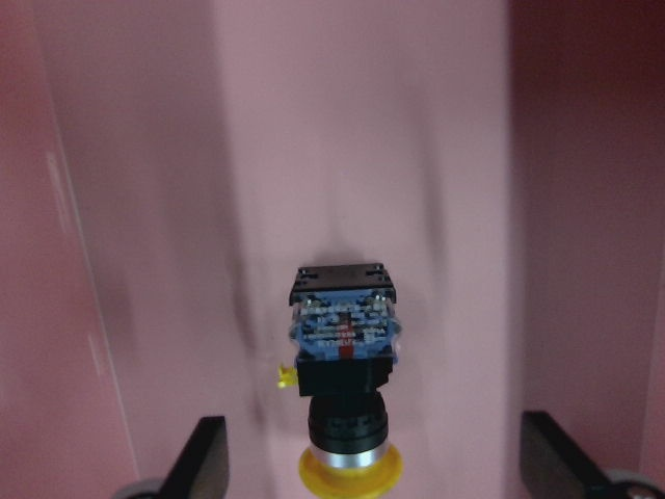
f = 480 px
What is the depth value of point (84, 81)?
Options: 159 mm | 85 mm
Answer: 159 mm
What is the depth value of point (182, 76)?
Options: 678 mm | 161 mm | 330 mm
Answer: 161 mm
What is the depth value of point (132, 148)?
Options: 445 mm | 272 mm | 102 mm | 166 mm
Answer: 166 mm
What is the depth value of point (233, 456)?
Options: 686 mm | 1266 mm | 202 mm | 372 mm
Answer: 202 mm
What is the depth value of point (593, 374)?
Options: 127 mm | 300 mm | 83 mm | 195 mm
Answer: 195 mm
